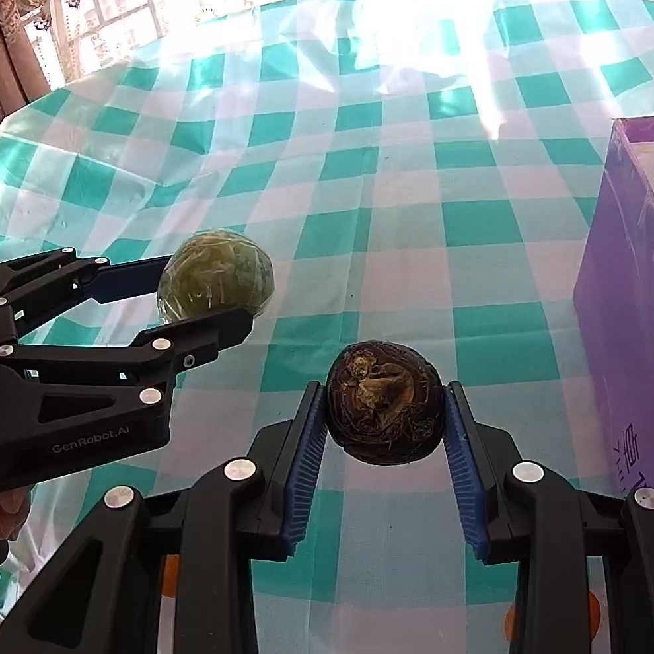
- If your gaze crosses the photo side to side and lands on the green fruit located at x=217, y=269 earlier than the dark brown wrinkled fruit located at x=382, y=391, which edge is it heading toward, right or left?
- right
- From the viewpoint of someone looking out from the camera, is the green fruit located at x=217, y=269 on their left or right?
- left
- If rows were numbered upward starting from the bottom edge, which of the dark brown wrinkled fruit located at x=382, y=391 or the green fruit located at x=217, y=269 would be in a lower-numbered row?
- the dark brown wrinkled fruit
